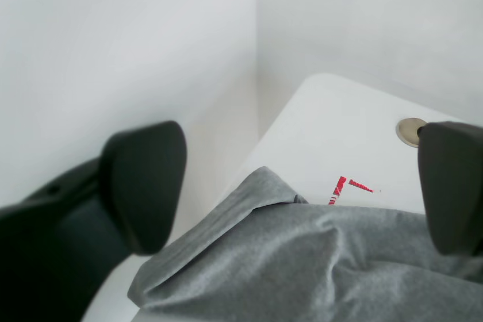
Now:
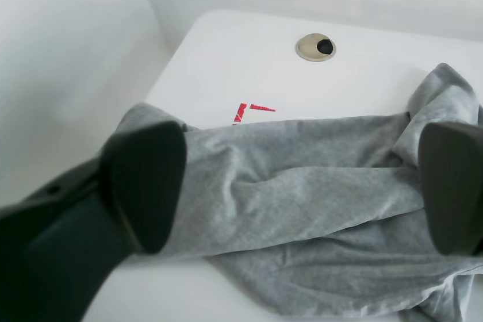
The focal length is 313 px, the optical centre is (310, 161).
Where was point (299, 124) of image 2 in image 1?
[398, 215]
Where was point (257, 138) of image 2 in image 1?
[359, 222]
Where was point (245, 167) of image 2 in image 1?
[347, 251]
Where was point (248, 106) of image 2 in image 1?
[347, 180]
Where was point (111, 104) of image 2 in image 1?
[204, 134]
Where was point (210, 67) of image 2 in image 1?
[315, 132]
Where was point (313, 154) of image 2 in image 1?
[408, 248]
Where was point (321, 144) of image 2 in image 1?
[416, 239]
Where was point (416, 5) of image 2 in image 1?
out of view
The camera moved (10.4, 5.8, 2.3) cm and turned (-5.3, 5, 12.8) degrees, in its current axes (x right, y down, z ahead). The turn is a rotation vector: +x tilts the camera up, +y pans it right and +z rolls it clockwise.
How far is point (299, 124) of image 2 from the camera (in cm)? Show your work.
Same point in image 1: (398, 215)
Lens distortion: small
Without the rotation = (398, 215) rotated by (5.3, -5, -12.8) degrees = (375, 168)
Parallax in x = 375 − 299 = 76 px
Pixels from centre = 375 − 310 = 65 px
Depth = (focal length × move right − pixels from centre × move ahead) ÷ parallax = (313 × 10.4 − 65 × 2.3) ÷ 76 = (3255.2 − 149.5) ÷ 76 = 3105.7 ÷ 76 = 40.9 cm
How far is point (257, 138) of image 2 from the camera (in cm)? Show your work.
Same point in image 1: (359, 222)
Lens distortion: small
Without the rotation = (359, 222) rotated by (5.3, -5, -12.8) degrees = (340, 183)
Parallax in x = 340 − 257 = 83 px
Pixels from centre = 340 − 310 = 30 px
Depth = (focal length × move right − pixels from centre × move ahead) ÷ parallax = (313 × 10.4 − 30 × 2.3) ÷ 83 = (3255.2 − 69) ÷ 83 = 3186.2 ÷ 83 = 38.4 cm
